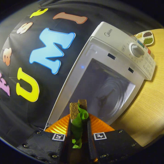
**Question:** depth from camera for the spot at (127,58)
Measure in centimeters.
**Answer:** 14.4

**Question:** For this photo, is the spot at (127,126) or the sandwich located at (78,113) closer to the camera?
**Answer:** sandwich located at (78,113)

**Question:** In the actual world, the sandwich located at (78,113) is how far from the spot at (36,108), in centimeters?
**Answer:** 69.7

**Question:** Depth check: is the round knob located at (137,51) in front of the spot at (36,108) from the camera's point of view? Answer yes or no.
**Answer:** yes

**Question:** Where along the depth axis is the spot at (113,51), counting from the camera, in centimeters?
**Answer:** 14.5

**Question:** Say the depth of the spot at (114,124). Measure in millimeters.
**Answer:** 223

